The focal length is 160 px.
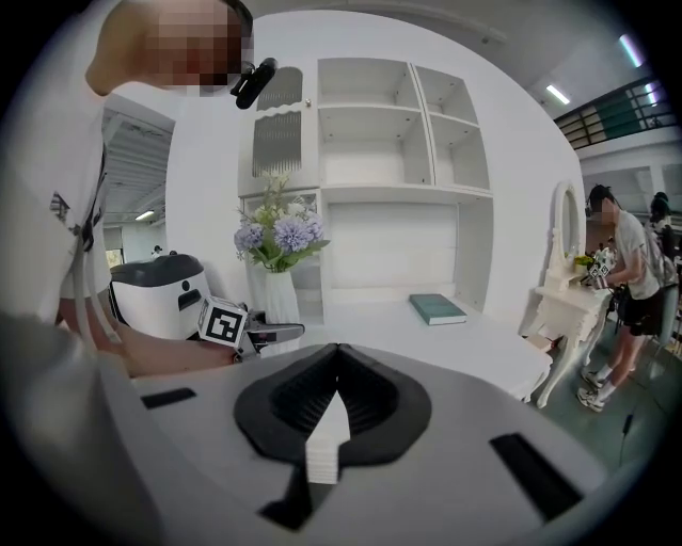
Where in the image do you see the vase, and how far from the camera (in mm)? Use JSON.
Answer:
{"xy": [280, 299], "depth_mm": 283}

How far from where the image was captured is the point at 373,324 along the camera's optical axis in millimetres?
606

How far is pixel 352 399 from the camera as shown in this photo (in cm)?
8.6

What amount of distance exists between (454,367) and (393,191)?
0.597 metres

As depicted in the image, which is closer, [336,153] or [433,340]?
[433,340]

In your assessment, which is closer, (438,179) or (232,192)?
(438,179)

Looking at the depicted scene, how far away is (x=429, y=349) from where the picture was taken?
441mm

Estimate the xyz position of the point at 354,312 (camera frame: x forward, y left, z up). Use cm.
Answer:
(70.6, -6.2, -17.8)

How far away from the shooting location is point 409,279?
817 millimetres

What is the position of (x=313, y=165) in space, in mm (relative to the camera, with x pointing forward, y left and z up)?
(452, 88, 341)

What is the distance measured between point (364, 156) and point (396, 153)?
0.526ft

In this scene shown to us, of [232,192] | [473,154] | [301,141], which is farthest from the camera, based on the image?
[232,192]

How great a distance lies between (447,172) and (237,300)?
1.436 meters

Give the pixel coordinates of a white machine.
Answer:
[159,293]

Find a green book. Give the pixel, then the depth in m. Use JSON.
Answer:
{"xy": [437, 309], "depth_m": 0.605}

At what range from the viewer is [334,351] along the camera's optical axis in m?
0.100

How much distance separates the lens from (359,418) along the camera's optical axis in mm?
79

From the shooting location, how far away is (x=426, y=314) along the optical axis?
589mm

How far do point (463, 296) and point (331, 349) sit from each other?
894mm

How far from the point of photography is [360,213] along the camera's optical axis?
0.749 meters
